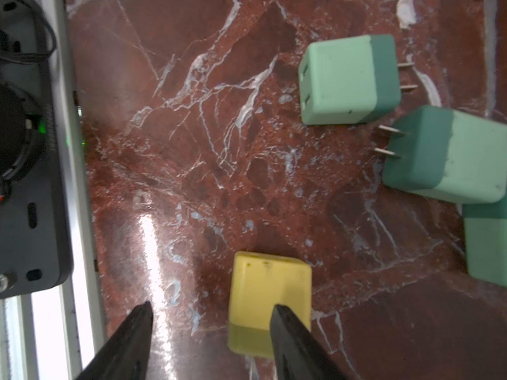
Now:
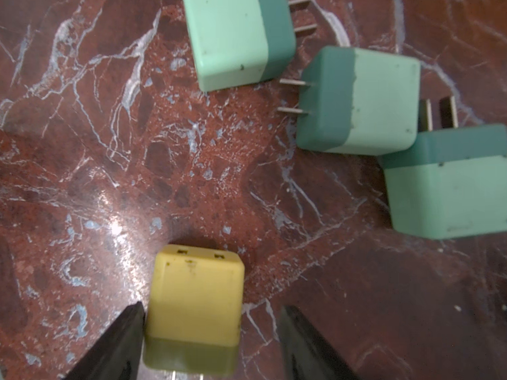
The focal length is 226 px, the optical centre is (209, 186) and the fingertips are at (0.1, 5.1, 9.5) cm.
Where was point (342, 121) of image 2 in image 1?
[435, 168]
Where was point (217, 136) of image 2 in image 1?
[311, 162]
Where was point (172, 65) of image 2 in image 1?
[280, 99]
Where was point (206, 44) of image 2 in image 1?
[323, 90]
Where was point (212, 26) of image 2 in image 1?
[331, 77]
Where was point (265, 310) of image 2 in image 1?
[334, 321]
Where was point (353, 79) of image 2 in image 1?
[450, 135]
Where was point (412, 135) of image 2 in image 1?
[502, 191]
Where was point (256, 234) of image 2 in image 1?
[334, 251]
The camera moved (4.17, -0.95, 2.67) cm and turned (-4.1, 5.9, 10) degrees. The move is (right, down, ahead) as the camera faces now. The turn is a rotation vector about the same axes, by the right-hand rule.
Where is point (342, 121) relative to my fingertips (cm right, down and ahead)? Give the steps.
Same point in image 1: (435, 168)
Lens distortion: small
With the camera's turn undone = (435, 168) rotated by (4.1, -5.9, -10) degrees = (388, 120)
Disparity in x = 388 - 342 = 46 px
Pixels from centre = 388 - 209 = 179 px
Depth = (focal length * move right - pixels from centre * move ahead) / disparity = (226 * 4.17 - 179 * 2.67) / 46 = (942.42 - 477.93) / 46 = 464.49 / 46 = 10.1 cm
Right of the camera ≈ 5.9 cm
Down from the camera ≈ -2.7 cm
From the fingertips = (right, down, depth) - fingertips = (5.9, -2.7, 10.1) - (0.1, 5.1, 9.5) = (5.8, -7.8, 0.6) cm
Is that point where the fingertips would close? no
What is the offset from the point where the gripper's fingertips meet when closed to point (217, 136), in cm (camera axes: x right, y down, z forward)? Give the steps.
Same point in image 1: (311, 162)
Lens distortion: small
With the camera's turn undone = (311, 162) rotated by (4.1, -5.9, -10) degrees = (278, 132)
Disparity in x = 278 - 217 = 61 px
Pixels from centre = 278 - 209 = 69 px
Depth = (focal length * move right - pixels from centre * move ahead) / disparity = (226 * 4.17 - 69 * 2.67) / 61 = (942.42 - 184.23) / 61 = 758.19 / 61 = 12.4 cm
Right of the camera = (x - centre x) * depth / focal length = (217 - 209) * 12.4 / 226 = 0.4 cm
Down from the camera = (y - centre y) * depth / focal length = (136 - 186) * 12.4 / 226 = -2.7 cm
From the fingertips = (right, down, depth) - fingertips = (0.4, -2.7, 12.4) - (0.1, 5.1, 9.5) = (0.3, -7.8, 2.9) cm
Is that point where the fingertips would close? no
